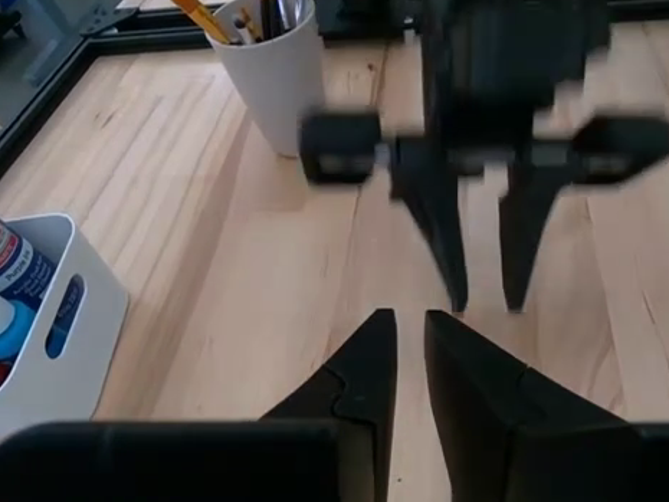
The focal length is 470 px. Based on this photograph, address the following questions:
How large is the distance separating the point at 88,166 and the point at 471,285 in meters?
0.40

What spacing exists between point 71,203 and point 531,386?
1.611ft

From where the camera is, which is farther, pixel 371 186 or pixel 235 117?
pixel 235 117

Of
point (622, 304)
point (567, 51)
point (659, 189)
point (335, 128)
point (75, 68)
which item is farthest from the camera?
point (75, 68)

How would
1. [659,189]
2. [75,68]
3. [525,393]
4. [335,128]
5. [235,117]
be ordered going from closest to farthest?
[525,393]
[335,128]
[659,189]
[235,117]
[75,68]

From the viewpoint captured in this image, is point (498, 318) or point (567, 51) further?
point (498, 318)

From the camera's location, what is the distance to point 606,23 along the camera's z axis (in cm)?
17.4

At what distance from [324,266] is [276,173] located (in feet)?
0.39

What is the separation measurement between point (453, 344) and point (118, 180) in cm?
46.0

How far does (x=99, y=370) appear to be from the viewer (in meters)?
0.33

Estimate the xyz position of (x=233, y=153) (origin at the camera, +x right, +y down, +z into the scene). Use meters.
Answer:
(-0.097, -0.095, 0.463)

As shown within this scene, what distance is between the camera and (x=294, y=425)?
3.6 centimetres

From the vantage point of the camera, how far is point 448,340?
0.279ft

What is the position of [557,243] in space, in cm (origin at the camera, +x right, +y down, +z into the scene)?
(16.5, -0.5, 33.2)

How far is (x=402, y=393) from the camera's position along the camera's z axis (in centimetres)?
29.1

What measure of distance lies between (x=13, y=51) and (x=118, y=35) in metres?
2.59

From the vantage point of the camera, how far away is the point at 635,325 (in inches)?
11.23

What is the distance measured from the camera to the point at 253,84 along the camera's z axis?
14.99 inches

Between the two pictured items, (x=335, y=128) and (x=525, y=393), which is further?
(x=335, y=128)

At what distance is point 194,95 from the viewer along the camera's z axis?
1.758 feet

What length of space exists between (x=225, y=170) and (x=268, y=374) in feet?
0.71

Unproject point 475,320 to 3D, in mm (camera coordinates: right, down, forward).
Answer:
(96, 47, 310)

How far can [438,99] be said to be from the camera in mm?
229
